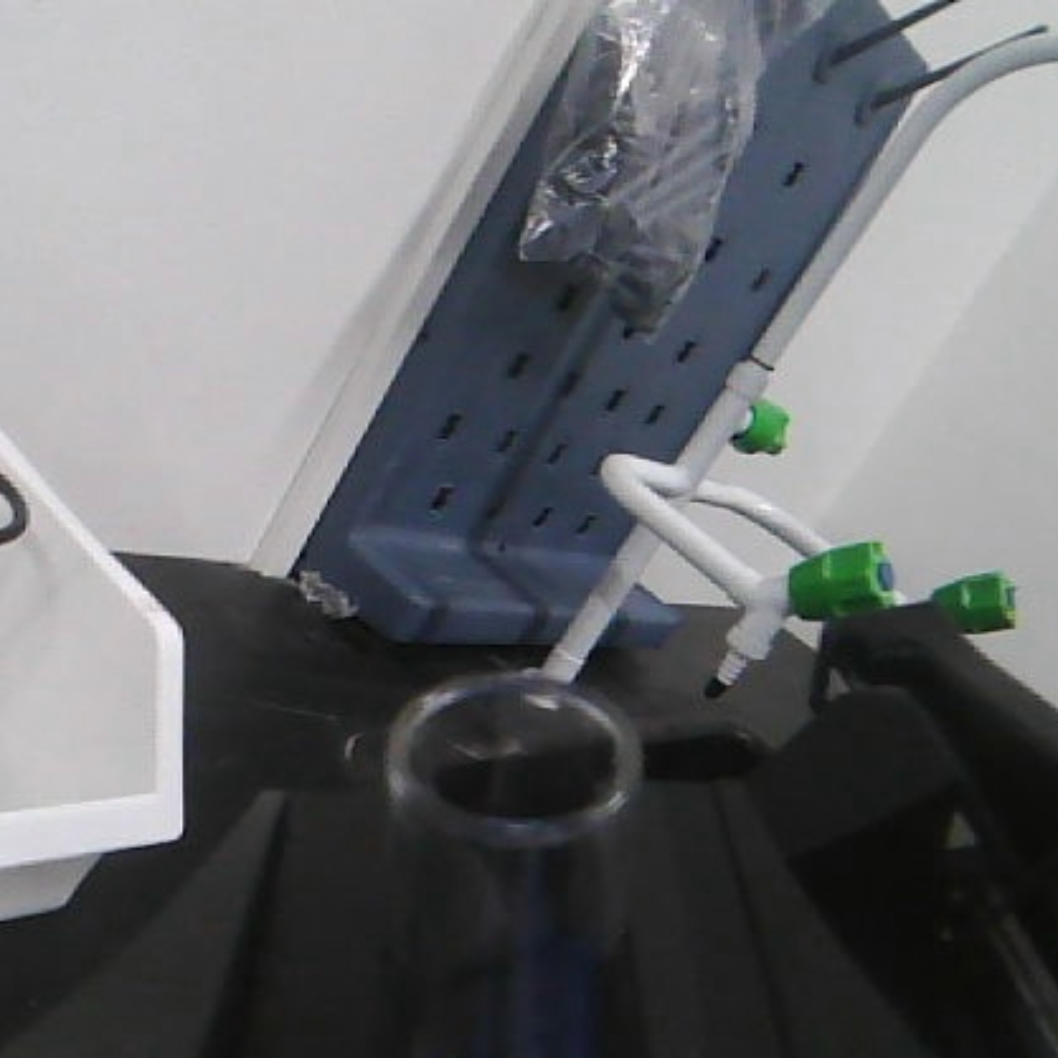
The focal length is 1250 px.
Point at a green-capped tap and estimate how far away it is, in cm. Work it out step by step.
Location: (846, 582)
Opposite edges: (790, 592), (892, 569)
Apparent size = √((892 − 790)² + (592 − 569)²) = 105 px
Actual size ≈ 5.5 cm
Distance = focal length × actual size / apparent size = 1250 × 5.5 / 105 = 65.5 cm
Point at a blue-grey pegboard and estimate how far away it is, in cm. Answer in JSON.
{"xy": [468, 526], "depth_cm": 94.8}
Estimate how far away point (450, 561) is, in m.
0.906
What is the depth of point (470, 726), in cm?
9.9
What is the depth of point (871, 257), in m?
1.203
